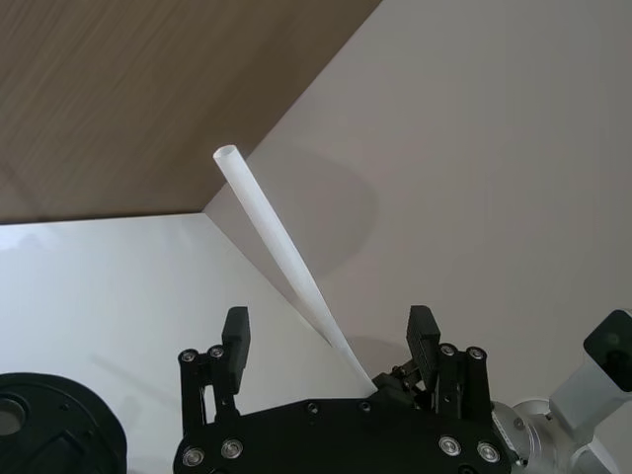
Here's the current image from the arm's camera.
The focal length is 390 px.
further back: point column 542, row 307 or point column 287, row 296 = point column 287, row 296
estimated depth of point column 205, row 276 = 62.5 cm
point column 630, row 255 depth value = 54.9 cm
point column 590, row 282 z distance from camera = 57.1 cm
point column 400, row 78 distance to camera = 61.9 cm
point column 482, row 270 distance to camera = 62.2 cm
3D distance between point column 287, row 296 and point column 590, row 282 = 50.4 cm
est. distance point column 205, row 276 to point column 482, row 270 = 44.4 cm
